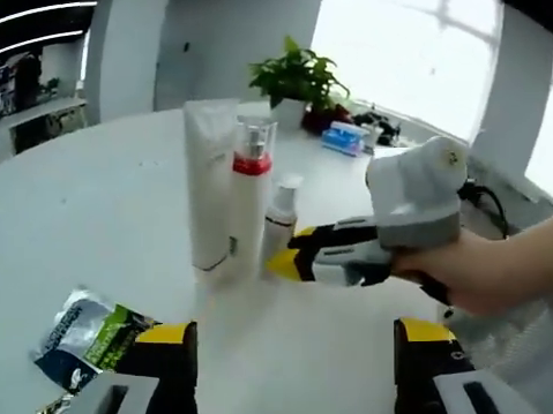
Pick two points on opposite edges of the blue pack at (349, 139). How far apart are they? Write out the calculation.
True span ≈ 14.2 cm
Opposite edges: (324, 131), (364, 144)
Span in the image = √((364 - 324)² + (144 - 131)²) = 42 px
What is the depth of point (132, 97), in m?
2.000
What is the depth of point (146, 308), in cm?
20.4
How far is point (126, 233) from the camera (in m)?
0.282
